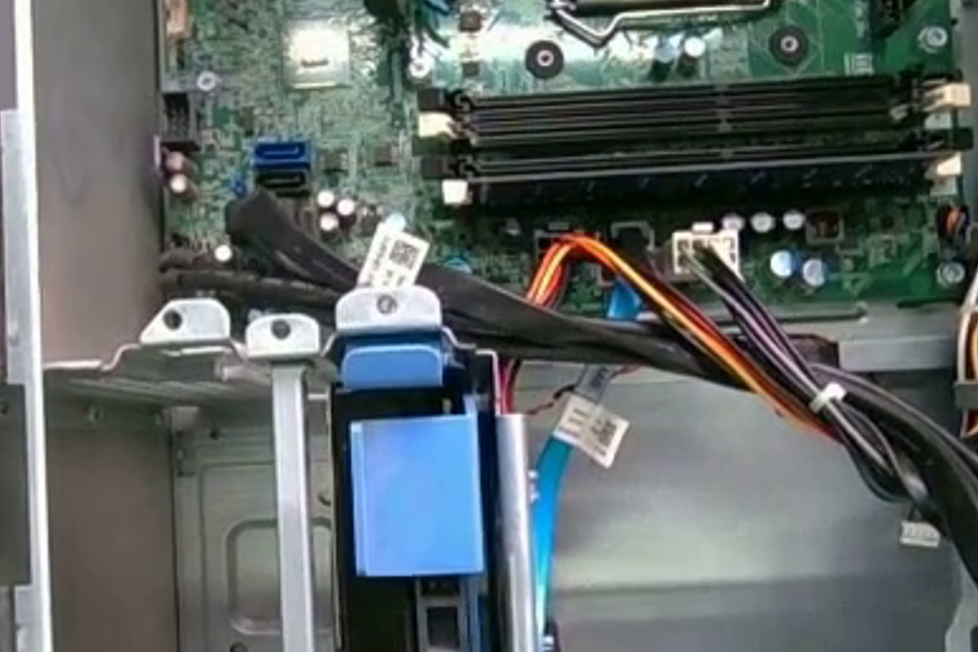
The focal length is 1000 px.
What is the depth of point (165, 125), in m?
0.305
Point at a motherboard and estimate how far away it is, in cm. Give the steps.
Position in the image: (615, 16)
Endpoints: (163, 49), (956, 49)
Size in the image = 956 − 163 = 793 px
Real size ≈ 24.4 cm
Depth = focal length × real size ÷ size in the image = 1000 × 24.4 ÷ 793 = 30.8 cm
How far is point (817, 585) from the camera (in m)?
0.316
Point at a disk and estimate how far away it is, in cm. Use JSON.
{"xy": [418, 499], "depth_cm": 16.5}
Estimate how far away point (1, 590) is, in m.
0.155
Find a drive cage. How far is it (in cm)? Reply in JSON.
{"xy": [213, 329], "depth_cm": 16.6}
